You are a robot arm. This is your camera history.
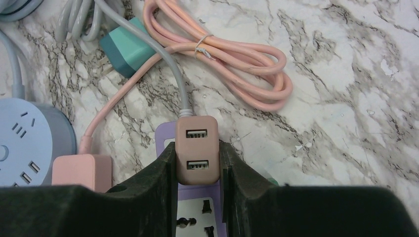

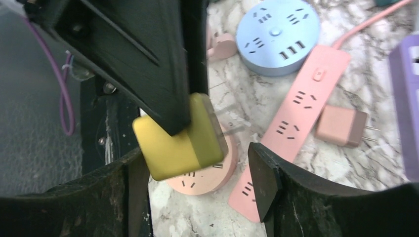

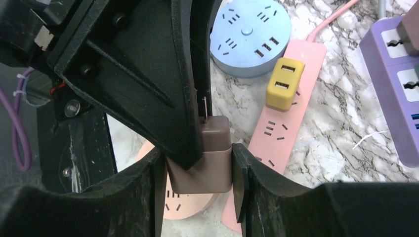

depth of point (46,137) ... 34.6 centimeters
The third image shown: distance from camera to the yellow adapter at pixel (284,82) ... 19.9 centimeters
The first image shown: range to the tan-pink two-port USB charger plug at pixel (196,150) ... 12.4 centimeters
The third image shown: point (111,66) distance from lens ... 10.8 centimeters
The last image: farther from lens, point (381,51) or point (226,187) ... Point (381,51)
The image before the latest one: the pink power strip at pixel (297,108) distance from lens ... 25.6 centimeters
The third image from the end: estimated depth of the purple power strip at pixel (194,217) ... 15.9 centimeters
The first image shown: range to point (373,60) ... 18.2 centimeters
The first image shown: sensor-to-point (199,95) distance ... 19.9 centimeters
